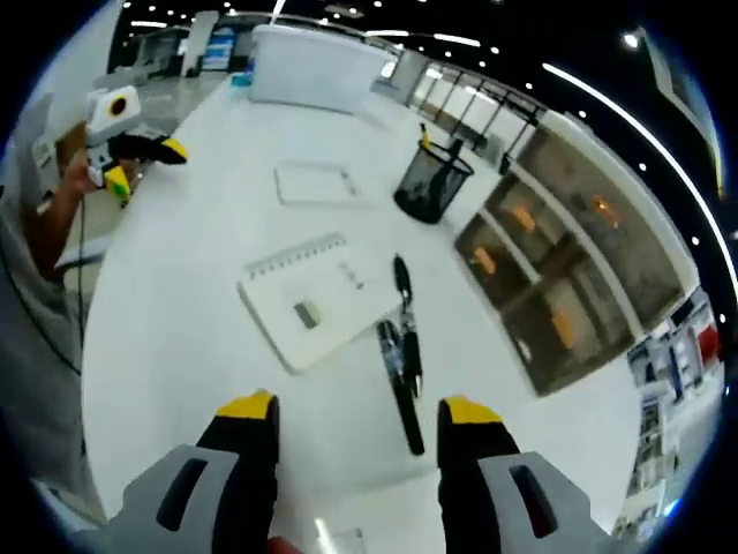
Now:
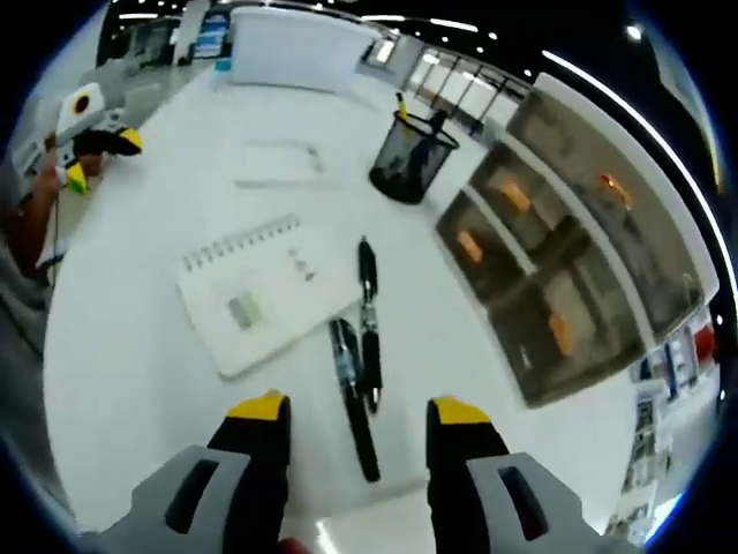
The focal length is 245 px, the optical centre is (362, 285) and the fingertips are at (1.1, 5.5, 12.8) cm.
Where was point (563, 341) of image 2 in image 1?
[565, 337]
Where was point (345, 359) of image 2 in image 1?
[393, 353]
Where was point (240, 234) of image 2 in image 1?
[294, 248]
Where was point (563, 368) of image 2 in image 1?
[567, 360]
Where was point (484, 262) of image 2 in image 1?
[497, 274]
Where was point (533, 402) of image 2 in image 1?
[542, 391]
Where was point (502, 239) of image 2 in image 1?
[511, 254]
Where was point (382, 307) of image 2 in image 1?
[417, 312]
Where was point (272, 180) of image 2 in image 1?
[312, 200]
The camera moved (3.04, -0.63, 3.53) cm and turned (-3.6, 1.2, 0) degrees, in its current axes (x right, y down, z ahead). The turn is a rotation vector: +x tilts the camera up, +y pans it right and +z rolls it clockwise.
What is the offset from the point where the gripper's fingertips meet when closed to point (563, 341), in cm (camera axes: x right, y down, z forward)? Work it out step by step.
Same point in image 1: (565, 337)
Lens distortion: too large to triangulate
Depth: about 14.9 cm
Right of the camera: about 16.7 cm
Down from the camera: about 4.6 cm
From the fingertips = (right, down, depth) - fingertips = (16.7, 4.6, 14.9) - (1.1, 5.5, 12.8) = (15.6, -0.9, 2.1) cm
Would the fingertips close on that exact spot? no
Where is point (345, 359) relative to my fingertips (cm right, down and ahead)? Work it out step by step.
Same point in image 1: (393, 353)
Lens distortion: small
Corrected for the turn = (393, 353) rotated by (3.6, -1.2, 0) degrees = (387, 337)
Disparity in x = 387 - 345 = 42 px
Pixels from centre = 387 - 362 = 25 px
Depth = (focal length * move right - pixels from centre * move ahead) / disparity = (245 * 3.04 - 25 * 3.53) / 42 = (744.8 - 88.25) / 42 = 656.55 / 42 = 15.6 cm
Right of the camera: about -1.1 cm
Down from the camera: about 4.9 cm
From the fingertips = (right, down, depth) - fingertips = (-1.1, 4.9, 15.6) - (1.1, 5.5, 12.8) = (-2.2, -0.6, 2.8) cm
Would the fingertips close on that exact spot? no
